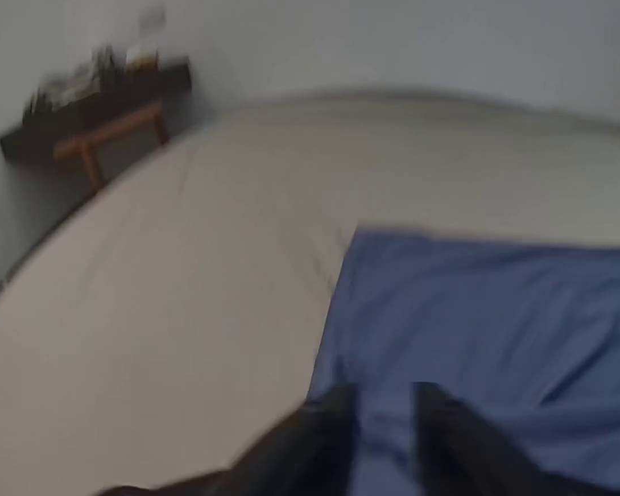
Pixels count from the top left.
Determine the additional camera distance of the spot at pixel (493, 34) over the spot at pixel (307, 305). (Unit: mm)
513mm
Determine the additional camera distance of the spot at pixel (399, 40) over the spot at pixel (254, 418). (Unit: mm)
742mm
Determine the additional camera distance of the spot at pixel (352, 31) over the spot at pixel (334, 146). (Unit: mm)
324mm
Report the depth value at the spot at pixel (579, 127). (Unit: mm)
726mm
